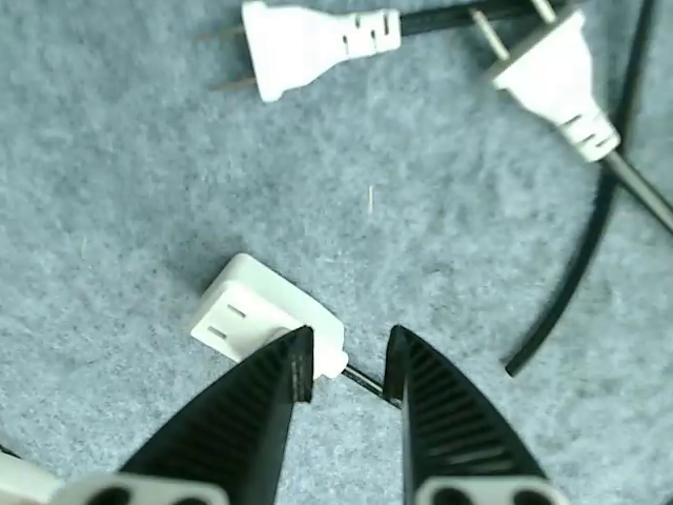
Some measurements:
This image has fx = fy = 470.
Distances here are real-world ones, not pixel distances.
Input: What is the Euclidean distance between the spot at (38, 446) and the spot at (411, 407)?
Output: Approximately 21 cm.
Input: camera to the spot at (279, 199) distance pls
Output: Approximately 15 cm.
Input: What's nearer the camera in this picture, the spot at (327, 92) or the spot at (76, 297)?
Output: The spot at (327, 92).
Input: Determine whether the spot at (11, 465) is located at a distance greater than 15 cm from the camera. Yes or no?
Output: Yes.
Input: the depth at the spot at (238, 96)?
Output: Approximately 14 cm.
